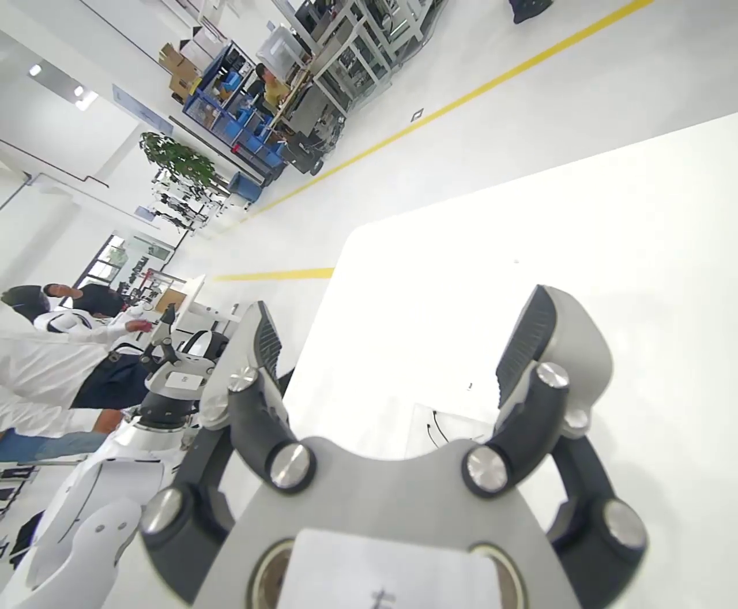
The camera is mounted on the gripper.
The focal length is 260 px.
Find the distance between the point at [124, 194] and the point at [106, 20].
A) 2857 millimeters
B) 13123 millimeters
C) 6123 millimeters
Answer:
A
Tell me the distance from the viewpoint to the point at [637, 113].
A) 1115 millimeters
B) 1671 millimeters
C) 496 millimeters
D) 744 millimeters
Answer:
A
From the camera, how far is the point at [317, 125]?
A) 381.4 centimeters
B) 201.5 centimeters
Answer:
A
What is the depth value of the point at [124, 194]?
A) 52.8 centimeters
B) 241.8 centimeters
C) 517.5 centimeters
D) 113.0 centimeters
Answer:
C
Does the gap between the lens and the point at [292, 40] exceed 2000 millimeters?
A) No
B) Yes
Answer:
B
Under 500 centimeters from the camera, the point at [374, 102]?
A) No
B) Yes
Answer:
B
